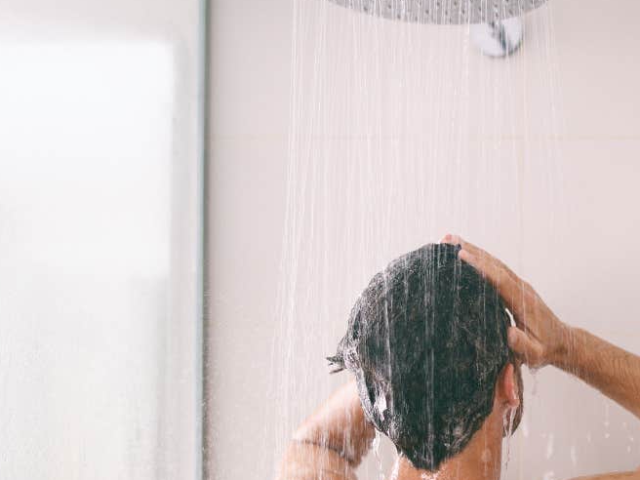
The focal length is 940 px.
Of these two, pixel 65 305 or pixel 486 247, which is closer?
pixel 65 305

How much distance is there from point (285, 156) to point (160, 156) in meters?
0.18

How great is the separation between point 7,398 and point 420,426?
39 cm

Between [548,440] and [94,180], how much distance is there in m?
0.68

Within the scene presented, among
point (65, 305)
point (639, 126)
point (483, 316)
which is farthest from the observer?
point (639, 126)

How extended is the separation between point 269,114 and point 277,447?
0.47 m

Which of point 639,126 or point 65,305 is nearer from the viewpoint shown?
point 65,305

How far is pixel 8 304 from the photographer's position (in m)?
0.92

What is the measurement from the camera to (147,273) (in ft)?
4.14

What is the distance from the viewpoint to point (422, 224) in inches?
51.1

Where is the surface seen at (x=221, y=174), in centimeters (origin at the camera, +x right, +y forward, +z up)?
(-14, 139, 10)

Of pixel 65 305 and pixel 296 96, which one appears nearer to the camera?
pixel 65 305

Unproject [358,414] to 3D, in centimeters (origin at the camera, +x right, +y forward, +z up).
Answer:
(4, 106, -20)

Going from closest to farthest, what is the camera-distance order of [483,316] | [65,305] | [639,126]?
1. [483,316]
2. [65,305]
3. [639,126]

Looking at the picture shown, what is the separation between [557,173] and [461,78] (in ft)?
0.62

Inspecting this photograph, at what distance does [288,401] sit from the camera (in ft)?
4.39

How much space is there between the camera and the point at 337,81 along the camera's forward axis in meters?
1.34

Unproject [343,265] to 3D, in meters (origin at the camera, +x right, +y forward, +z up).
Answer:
(0.03, 1.31, -0.04)

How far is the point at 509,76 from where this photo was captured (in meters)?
1.29

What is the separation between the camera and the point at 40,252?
0.99 m

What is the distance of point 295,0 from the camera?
137 centimetres

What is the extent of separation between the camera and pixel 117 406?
3.86ft

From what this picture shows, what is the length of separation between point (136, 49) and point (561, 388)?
2.37 feet
